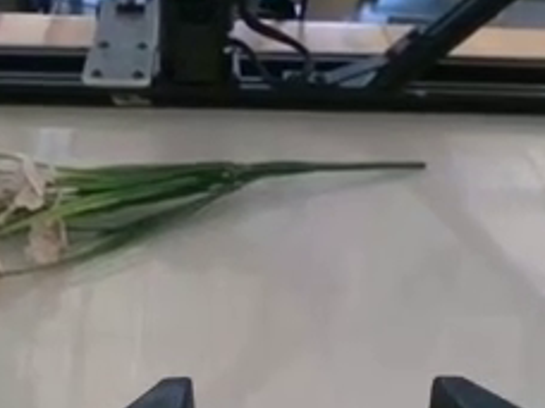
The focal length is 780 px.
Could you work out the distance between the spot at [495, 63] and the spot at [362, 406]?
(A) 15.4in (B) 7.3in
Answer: (A)
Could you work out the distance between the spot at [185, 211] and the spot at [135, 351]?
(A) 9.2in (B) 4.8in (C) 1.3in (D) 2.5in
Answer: (B)
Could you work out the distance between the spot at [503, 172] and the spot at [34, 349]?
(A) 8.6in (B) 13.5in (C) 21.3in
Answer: (B)
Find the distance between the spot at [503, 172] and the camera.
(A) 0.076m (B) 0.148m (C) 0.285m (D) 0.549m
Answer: (D)
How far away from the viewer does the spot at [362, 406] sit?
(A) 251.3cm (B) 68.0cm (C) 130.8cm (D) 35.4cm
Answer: (D)
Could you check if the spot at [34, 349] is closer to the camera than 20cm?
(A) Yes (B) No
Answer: (B)
